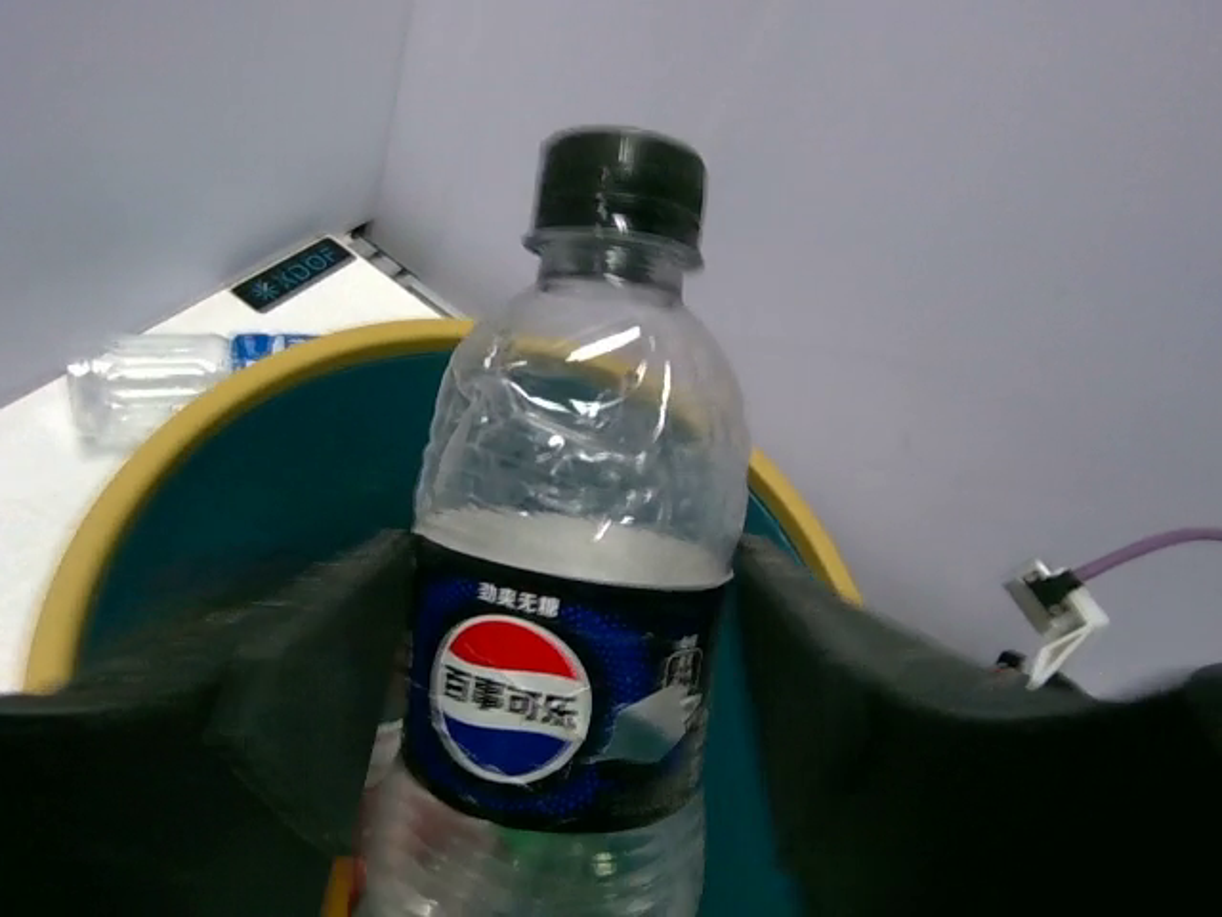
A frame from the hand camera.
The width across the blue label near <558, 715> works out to 0.050 metres.
